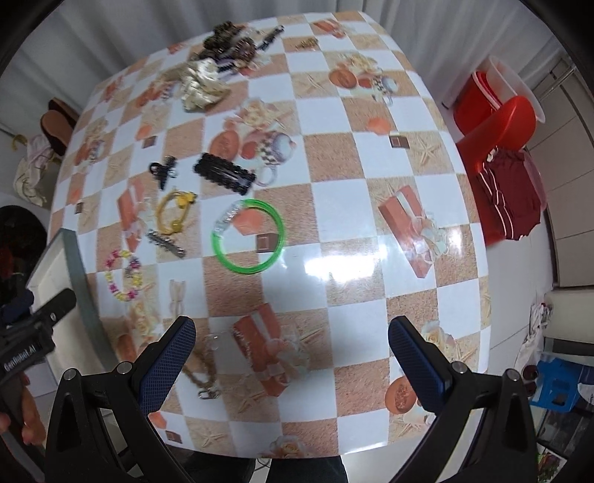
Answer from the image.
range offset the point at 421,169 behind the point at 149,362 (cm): 16.6
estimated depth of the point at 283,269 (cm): 23.4
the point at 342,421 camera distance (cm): 20.7
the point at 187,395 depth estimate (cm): 22.1
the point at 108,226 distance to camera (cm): 25.6
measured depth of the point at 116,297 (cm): 24.2
